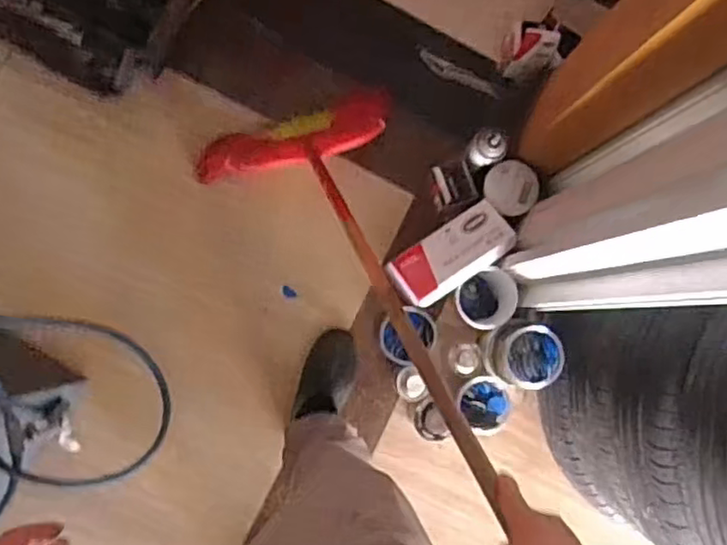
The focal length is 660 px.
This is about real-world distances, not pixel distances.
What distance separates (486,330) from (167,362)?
61.8 cm

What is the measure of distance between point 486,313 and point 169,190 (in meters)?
0.66

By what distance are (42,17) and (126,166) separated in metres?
0.28

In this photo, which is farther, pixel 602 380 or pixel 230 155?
pixel 230 155

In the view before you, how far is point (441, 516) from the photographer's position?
129.1 centimetres

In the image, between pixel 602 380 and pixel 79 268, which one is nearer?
pixel 602 380

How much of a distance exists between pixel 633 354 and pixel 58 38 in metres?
1.06

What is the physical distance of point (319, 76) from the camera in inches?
52.10

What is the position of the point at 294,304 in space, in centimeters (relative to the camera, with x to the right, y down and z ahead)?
(-13.1, 6.3, 130.4)

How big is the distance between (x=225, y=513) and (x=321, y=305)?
16.56 inches

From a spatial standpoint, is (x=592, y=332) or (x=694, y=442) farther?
(x=592, y=332)

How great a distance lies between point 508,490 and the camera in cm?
61.7

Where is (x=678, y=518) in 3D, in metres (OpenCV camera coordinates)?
(0.395, 0.308, 0.794)

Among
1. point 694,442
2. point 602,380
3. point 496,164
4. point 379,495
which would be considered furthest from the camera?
point 496,164

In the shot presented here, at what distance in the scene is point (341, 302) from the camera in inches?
51.38

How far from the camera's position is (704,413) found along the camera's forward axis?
0.72 m

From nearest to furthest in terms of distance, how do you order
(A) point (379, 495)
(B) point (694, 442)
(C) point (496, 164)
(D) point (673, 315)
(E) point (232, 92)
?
(A) point (379, 495) → (B) point (694, 442) → (D) point (673, 315) → (C) point (496, 164) → (E) point (232, 92)

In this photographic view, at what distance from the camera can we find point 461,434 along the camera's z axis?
69.0 centimetres

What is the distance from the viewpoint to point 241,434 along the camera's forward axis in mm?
1270

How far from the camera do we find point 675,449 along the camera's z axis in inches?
30.66

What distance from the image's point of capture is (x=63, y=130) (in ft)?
4.28

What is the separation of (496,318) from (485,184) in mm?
267

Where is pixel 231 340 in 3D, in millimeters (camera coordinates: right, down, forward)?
(-253, 134, 1319)
